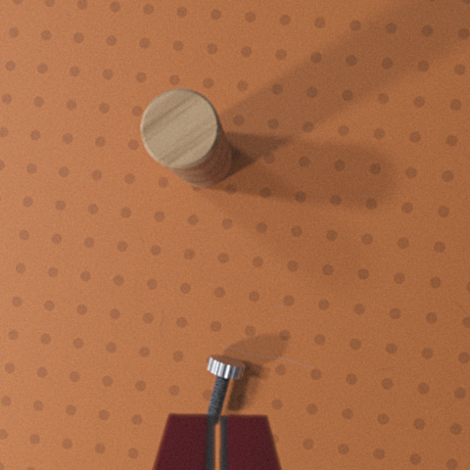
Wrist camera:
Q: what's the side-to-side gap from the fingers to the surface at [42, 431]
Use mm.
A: Left: 99 mm.
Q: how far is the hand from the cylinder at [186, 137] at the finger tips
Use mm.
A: ~131 mm.
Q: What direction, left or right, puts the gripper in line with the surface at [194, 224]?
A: Left.
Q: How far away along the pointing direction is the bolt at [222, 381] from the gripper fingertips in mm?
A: ~140 mm.
